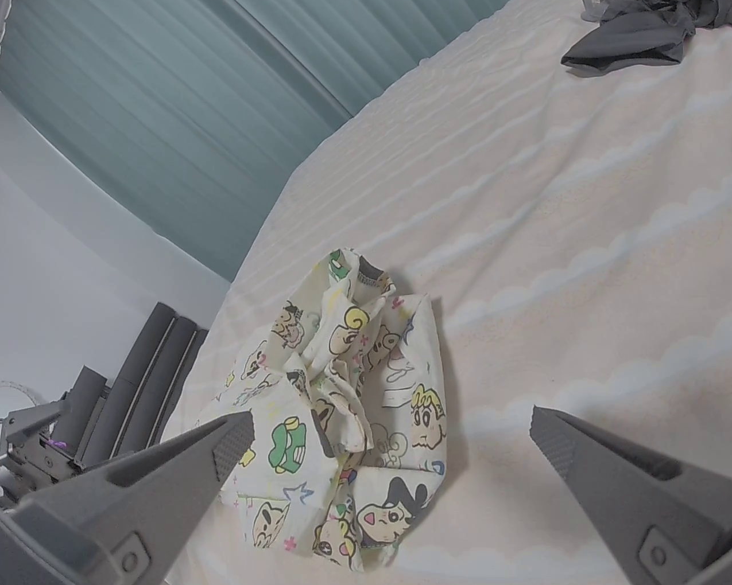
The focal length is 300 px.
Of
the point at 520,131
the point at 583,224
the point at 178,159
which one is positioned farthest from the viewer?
the point at 178,159

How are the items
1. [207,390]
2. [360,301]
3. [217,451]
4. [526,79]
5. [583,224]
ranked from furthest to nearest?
[207,390], [526,79], [360,301], [583,224], [217,451]

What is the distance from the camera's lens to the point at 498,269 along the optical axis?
20.7 cm

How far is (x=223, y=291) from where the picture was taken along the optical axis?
230.1 cm

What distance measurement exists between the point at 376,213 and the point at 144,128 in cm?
190.9

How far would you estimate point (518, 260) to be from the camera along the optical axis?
0.196m

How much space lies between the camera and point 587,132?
19.7 centimetres

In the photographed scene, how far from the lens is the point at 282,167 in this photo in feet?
5.320

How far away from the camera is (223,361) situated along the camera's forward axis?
1.758 feet

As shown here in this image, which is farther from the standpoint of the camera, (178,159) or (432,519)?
(178,159)

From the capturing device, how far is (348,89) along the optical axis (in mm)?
1242

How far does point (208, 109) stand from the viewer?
1357mm

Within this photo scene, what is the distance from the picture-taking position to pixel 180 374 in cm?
183.5

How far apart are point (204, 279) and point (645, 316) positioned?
253.6 cm

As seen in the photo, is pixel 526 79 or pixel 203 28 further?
pixel 203 28

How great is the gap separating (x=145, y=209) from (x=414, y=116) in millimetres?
2154

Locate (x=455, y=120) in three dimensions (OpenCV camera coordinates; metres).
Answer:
(0.139, -0.269, 0.407)

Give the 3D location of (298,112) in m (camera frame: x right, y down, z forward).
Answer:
(-0.359, -0.921, 1.360)

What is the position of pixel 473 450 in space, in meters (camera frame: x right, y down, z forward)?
(0.059, 0.090, 0.151)

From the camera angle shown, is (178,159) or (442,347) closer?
(442,347)

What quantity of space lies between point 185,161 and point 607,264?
6.856 feet

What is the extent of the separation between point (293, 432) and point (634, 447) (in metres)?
0.209

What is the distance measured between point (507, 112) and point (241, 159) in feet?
5.498
